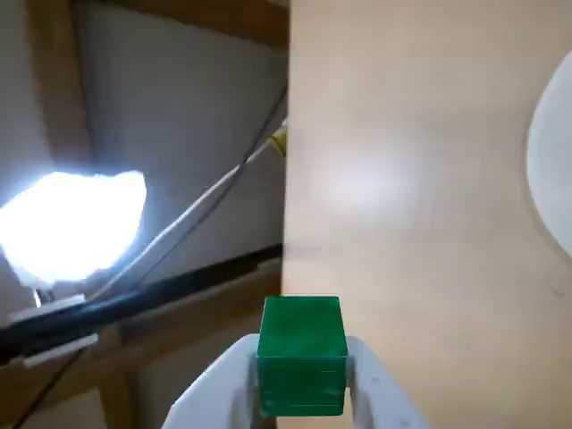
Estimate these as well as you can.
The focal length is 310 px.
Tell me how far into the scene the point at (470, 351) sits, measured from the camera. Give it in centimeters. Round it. In camera coordinates, the point at (470, 351) has a depth of 24 cm.
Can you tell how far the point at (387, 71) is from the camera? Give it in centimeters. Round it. The point at (387, 71) has a depth from the camera of 24 cm.
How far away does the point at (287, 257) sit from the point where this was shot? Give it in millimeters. The point at (287, 257) is at a depth of 394 mm.
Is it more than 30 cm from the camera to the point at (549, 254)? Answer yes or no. No.
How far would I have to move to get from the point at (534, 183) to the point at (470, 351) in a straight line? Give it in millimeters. A straight line from the point at (534, 183) to the point at (470, 351) would be 137 mm long.
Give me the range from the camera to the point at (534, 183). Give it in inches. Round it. The estimated depth of the point at (534, 183) from the camera is 7 in.
